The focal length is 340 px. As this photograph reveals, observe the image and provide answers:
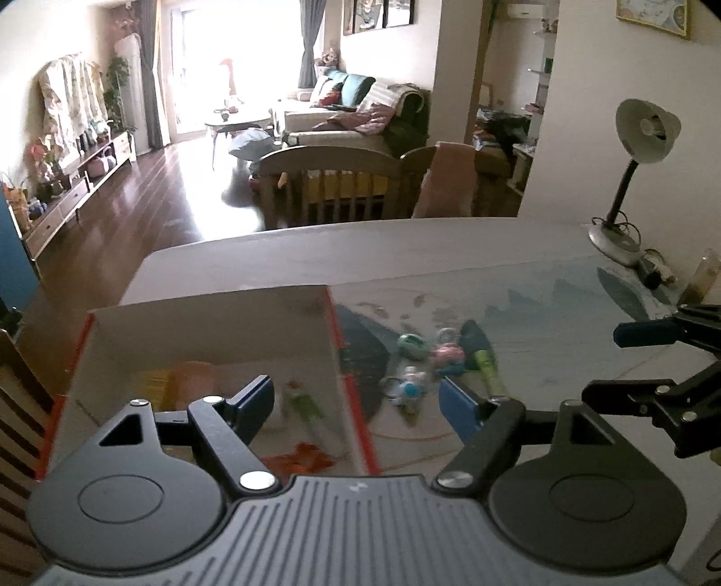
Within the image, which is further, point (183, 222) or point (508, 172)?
point (183, 222)

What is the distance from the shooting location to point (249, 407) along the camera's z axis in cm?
11.8

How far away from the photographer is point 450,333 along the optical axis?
0.418 meters

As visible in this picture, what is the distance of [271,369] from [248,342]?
43mm

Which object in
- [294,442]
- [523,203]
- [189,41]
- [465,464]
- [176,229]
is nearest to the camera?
[465,464]

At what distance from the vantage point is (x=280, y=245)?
0.590 meters

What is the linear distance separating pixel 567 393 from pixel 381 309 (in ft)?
0.950

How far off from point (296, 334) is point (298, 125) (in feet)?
7.940

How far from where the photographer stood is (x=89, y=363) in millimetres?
270

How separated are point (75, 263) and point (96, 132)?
6.457ft

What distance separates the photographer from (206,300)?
12.80 inches

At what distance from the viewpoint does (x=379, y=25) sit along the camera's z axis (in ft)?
7.391

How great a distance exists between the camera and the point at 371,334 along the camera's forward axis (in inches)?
17.47

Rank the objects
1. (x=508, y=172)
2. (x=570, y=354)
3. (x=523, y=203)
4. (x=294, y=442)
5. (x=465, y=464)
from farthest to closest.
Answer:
(x=523, y=203) → (x=508, y=172) → (x=570, y=354) → (x=294, y=442) → (x=465, y=464)

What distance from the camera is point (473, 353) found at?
425 millimetres

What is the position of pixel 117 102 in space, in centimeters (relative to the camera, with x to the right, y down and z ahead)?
(-290.0, -241.8, 277.7)

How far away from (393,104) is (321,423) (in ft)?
6.763

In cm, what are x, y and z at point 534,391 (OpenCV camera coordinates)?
(22.8, 11.6, 37.7)

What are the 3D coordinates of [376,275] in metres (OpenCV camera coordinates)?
(0.033, -0.040, 0.538)

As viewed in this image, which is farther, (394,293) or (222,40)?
(222,40)

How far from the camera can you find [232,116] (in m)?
2.940

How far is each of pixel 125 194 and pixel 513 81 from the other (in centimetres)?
501.0

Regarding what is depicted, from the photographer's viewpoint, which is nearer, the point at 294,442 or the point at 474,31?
the point at 294,442
